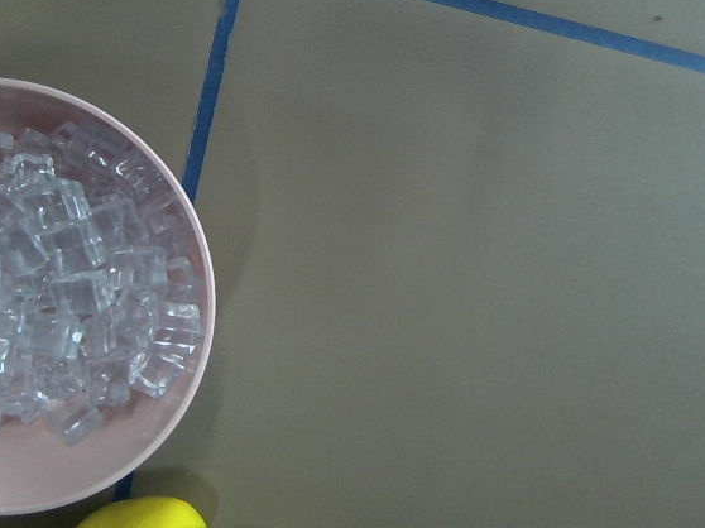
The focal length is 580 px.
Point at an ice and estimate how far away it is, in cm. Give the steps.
Location: (72, 417)
Endpoints: (53, 430), (89, 401)
Size in the image = √((89 − 53)² + (430 − 401)²) = 46 px
Real size ≈ 2.6 cm
Depth = focal length × real size ÷ size in the image = 580 × 2.6 ÷ 46 = 32.8 cm
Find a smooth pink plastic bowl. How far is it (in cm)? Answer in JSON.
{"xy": [15, 470], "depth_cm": 30.0}
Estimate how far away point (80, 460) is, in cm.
30.3
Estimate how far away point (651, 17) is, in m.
0.367
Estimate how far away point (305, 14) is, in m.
0.357
